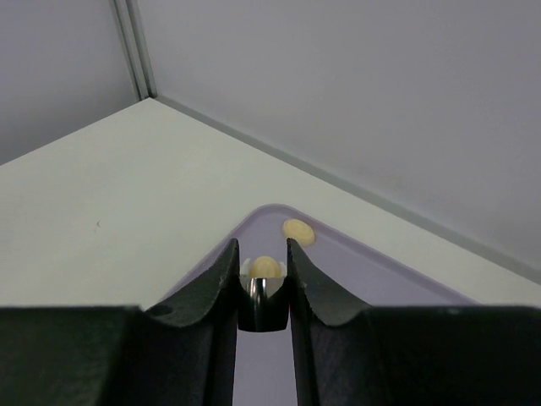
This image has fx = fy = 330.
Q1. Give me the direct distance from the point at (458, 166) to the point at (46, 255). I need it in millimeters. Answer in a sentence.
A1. Measured in 3D, the distance from the point at (458, 166) to the point at (46, 255) is 453 mm.

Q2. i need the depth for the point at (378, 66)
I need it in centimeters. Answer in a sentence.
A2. The z-distance from the camera to the point at (378, 66) is 35.1 cm.

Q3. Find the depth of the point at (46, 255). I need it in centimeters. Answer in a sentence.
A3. The z-distance from the camera to the point at (46, 255) is 34.4 cm.

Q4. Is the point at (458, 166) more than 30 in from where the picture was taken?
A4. No

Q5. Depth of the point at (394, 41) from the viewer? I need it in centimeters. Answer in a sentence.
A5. Measured from the camera, the point at (394, 41) is 32.8 cm away.

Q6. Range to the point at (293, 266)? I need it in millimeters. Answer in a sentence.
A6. Along the camera's viewing axis, the point at (293, 266) is 114 mm out.

